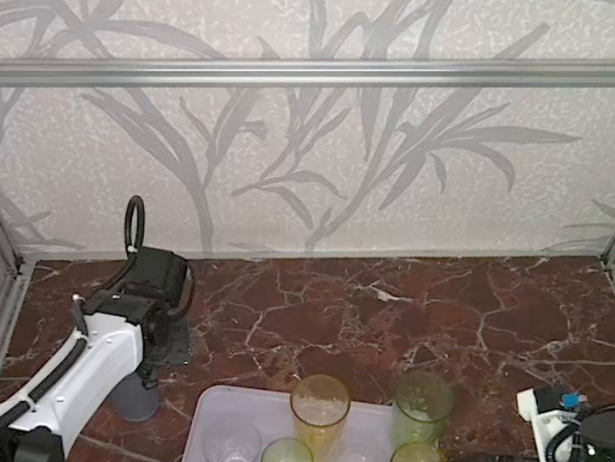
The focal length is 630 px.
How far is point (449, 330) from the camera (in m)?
1.13
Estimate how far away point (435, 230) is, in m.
1.25
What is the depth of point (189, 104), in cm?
103.5
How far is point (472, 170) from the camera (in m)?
1.14
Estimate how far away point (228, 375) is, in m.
1.06
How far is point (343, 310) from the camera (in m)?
1.16
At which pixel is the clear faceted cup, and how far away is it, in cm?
(227, 453), 95.8 cm
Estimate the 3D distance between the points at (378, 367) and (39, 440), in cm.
69.0
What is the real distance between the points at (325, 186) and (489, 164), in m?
0.30
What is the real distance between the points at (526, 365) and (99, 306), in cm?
74.5
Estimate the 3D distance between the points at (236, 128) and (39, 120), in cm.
32.7
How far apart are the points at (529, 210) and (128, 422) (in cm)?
83.5
